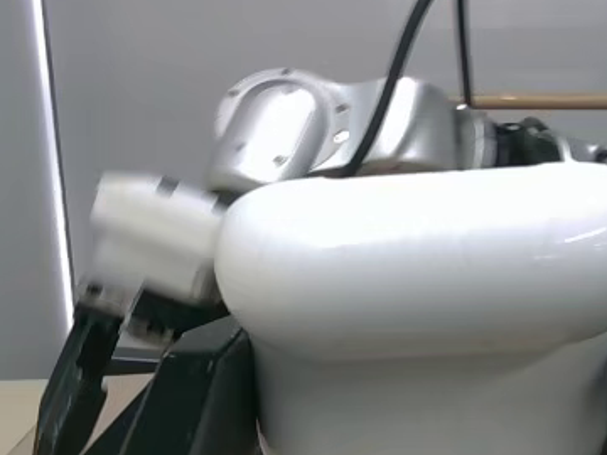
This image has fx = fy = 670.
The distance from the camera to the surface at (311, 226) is 77 mm.
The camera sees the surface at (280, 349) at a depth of 82 mm.
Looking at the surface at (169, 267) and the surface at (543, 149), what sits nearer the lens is the surface at (169, 267).
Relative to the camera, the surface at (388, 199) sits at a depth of 78 mm.
